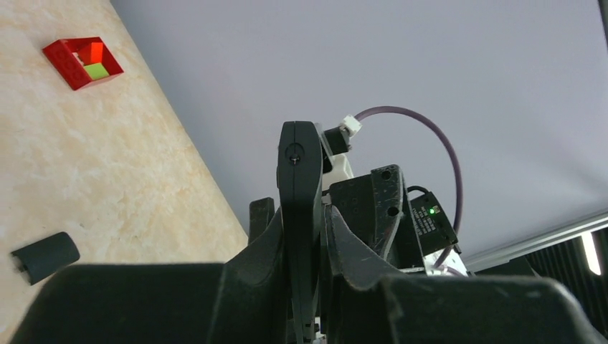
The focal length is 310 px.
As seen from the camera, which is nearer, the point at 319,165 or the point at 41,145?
the point at 319,165

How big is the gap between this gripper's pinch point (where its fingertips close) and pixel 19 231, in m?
0.343

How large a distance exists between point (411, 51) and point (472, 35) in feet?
0.442

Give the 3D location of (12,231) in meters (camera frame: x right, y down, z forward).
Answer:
(-0.300, 0.060, 0.310)

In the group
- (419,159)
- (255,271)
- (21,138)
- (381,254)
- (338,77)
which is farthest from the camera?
(419,159)

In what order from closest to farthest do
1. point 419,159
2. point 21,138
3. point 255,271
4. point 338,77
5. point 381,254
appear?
point 255,271 < point 381,254 < point 21,138 < point 338,77 < point 419,159

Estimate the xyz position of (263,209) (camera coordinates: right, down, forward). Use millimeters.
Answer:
(-39, 32, 266)

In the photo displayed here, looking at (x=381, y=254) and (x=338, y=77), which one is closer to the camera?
(x=381, y=254)

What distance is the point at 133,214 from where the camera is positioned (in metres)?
0.468

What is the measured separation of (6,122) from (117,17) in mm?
411

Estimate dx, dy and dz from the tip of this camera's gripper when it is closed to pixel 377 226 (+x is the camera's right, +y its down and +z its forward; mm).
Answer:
(45, 17, 56)

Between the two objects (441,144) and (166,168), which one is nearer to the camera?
(166,168)

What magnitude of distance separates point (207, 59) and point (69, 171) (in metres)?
0.429

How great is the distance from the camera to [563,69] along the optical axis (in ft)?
2.267

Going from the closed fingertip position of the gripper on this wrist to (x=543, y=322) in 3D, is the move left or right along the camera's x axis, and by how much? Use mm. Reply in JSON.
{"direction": "right", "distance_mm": 24}

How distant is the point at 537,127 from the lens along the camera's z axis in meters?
0.733

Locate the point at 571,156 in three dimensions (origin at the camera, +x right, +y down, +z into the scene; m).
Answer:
(0.642, -0.038, 0.750)

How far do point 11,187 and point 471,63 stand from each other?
32.33 inches

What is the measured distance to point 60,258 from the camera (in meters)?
0.336

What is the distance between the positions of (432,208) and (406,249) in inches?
3.52

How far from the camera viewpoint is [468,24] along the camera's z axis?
0.672 metres

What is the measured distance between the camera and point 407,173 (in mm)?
783

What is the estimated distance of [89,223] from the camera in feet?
1.289

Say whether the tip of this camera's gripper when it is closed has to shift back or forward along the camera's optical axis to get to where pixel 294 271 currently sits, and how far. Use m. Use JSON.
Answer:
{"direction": "back", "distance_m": 0.045}

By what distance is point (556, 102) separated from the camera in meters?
0.713

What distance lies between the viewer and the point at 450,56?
2.279ft

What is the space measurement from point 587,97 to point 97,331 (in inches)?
38.00
